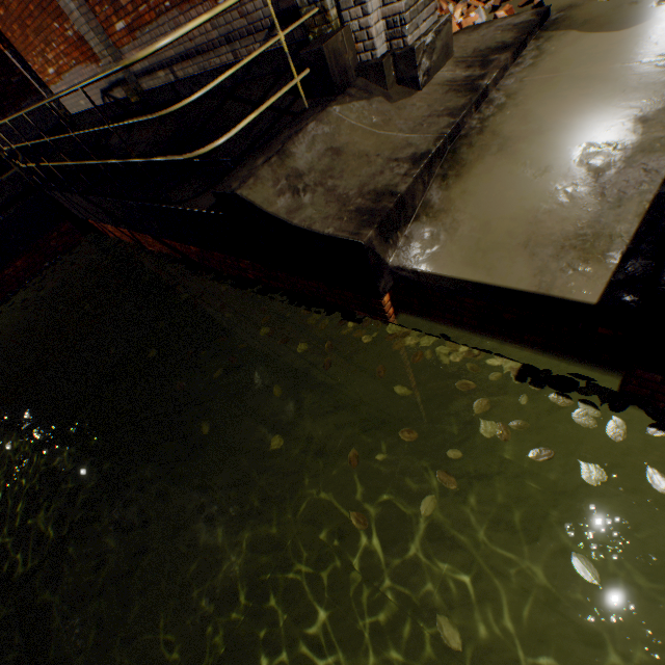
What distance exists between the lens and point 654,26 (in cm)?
314

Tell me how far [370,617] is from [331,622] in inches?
27.3

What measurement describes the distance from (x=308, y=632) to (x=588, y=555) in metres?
4.38

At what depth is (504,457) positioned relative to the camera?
16.4 feet

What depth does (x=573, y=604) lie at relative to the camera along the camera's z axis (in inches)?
167

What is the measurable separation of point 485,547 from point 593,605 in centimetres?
128

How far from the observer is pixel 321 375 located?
6.70 m

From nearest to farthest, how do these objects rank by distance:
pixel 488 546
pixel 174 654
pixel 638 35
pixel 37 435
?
pixel 638 35 → pixel 488 546 → pixel 174 654 → pixel 37 435

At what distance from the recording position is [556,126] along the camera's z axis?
8.95 ft

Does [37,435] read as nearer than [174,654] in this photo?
No

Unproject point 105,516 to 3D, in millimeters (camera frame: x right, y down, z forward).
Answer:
(-5479, 4451, 8023)

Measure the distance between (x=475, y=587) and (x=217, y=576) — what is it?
15.4 feet

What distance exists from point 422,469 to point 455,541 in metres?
1.10

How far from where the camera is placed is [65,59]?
7.24 metres

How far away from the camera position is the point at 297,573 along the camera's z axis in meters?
5.88

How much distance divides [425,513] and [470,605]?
3.86m

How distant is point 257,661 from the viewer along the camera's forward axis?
17.6 feet

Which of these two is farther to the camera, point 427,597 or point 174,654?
point 174,654

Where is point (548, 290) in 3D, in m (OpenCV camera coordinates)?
(1.41, -0.28, 2.18)

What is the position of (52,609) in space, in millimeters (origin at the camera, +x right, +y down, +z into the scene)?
(-5968, 5901, 7086)

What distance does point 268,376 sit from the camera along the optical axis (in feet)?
26.3

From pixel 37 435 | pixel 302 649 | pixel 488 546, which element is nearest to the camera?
pixel 488 546

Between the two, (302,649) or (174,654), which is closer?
(302,649)
